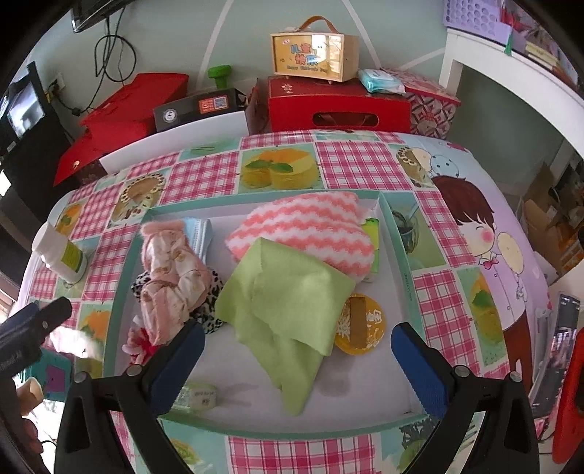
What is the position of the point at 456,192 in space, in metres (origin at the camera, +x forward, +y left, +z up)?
(0.264, -0.240, 0.098)

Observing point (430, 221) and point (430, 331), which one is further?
point (430, 221)

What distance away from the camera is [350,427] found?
0.454 ft

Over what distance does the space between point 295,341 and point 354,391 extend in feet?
0.218

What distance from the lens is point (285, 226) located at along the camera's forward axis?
172 millimetres

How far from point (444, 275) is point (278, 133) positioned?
0.339 meters

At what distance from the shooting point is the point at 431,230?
0.235 m

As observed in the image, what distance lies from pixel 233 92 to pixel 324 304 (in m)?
0.428

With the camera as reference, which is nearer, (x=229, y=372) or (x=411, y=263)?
(x=229, y=372)

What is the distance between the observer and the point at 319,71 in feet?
1.305

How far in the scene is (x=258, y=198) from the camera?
240 mm

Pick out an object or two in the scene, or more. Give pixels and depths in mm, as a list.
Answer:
- green cloth (289, 303): 156 mm
- tray (396, 234): 202 mm

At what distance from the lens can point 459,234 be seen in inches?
9.02

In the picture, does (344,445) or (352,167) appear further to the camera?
(352,167)

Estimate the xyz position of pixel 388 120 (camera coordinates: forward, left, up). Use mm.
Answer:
(409, -209, 311)

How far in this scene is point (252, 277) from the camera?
0.534ft

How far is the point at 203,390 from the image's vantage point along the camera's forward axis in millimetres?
139

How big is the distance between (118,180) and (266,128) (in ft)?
1.138
